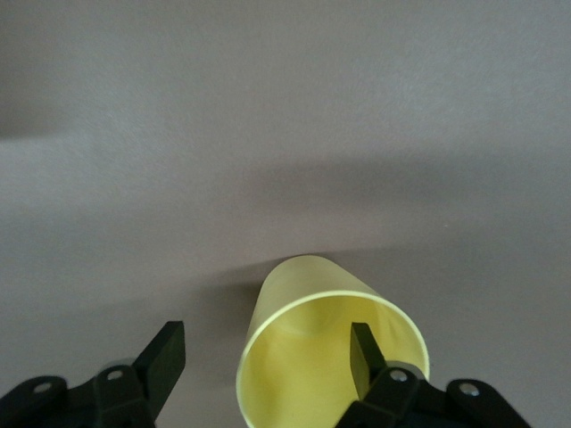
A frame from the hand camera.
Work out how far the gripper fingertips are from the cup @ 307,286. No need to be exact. 0.05 metres
